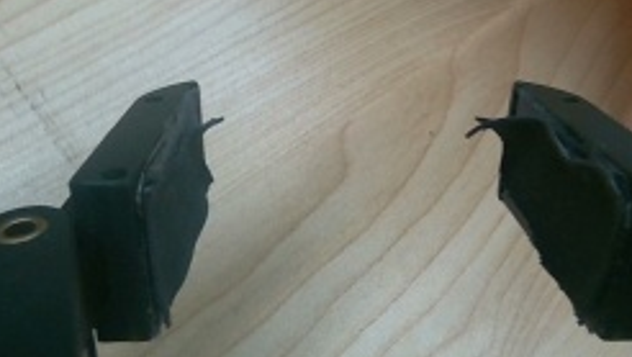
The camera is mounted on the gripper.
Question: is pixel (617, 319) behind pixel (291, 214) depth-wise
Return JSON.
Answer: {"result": false}

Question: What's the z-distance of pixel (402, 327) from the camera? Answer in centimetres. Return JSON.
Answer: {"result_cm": 15.7}

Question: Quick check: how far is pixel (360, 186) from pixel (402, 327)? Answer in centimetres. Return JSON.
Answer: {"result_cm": 4.1}

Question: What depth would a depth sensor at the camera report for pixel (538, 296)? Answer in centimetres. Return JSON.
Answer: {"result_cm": 17.1}

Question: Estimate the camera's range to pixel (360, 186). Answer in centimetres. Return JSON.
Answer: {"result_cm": 16.8}

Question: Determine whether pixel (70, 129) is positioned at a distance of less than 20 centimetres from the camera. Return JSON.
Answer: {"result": true}

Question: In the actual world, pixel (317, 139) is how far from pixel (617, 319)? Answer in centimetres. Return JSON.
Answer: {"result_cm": 10.2}

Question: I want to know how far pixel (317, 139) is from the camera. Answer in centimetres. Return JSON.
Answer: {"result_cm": 16.8}

